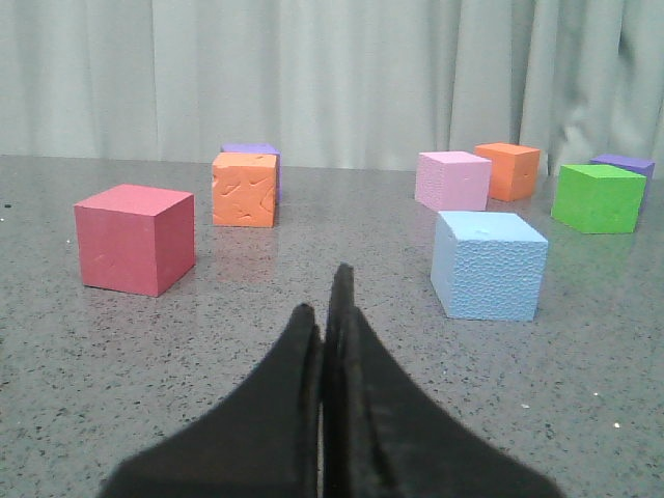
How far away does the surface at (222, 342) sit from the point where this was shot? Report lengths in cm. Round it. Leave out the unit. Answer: 31
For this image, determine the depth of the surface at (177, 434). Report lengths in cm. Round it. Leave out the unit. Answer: 7
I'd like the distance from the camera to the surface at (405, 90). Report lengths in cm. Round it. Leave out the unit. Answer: 75
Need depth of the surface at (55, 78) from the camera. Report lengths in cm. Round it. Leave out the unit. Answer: 73
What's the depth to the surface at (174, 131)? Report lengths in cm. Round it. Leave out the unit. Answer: 76
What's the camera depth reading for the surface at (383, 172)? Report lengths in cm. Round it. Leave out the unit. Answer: 77
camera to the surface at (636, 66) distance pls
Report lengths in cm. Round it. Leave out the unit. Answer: 77
